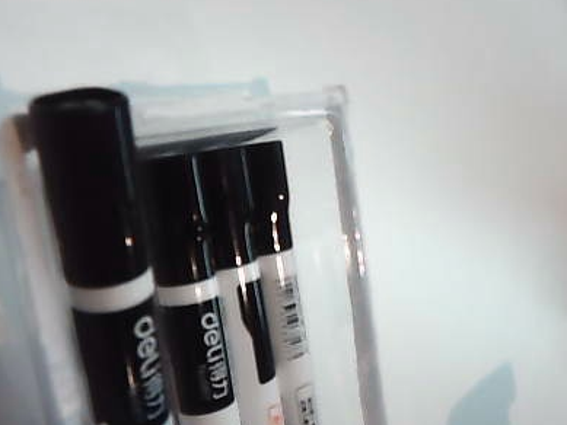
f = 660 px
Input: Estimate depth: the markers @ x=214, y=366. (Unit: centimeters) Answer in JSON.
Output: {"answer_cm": 16.3}
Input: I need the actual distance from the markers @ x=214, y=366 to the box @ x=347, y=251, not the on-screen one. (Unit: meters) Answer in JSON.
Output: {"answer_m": 0.085}
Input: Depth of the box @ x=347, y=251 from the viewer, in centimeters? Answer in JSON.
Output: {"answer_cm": 23.5}
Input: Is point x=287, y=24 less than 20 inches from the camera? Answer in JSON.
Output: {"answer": true}
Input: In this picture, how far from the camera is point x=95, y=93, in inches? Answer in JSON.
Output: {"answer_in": 4.3}
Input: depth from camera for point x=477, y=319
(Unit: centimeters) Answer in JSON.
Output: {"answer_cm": 31.4}
